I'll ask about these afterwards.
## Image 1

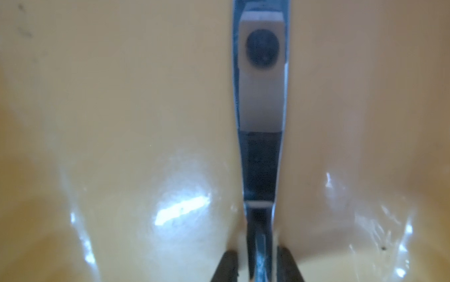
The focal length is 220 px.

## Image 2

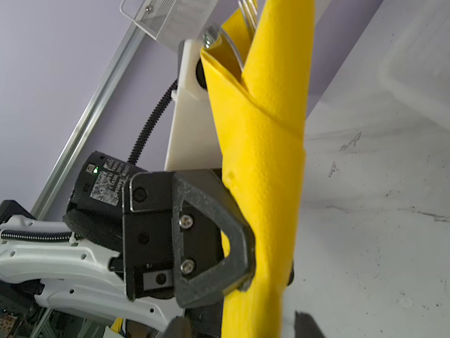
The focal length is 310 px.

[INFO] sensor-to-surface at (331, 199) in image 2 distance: 518 millimeters
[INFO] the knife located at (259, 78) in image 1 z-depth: 64 millimeters
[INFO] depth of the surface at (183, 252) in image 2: 163 millimeters
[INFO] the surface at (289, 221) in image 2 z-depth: 104 millimeters
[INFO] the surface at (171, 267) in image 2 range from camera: 184 millimeters
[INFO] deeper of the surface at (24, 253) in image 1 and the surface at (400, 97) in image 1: the surface at (24, 253) in image 1
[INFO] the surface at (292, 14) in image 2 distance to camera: 99 millimeters
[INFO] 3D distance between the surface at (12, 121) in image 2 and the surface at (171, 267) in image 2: 604 millimeters
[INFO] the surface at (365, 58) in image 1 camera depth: 58 millimeters
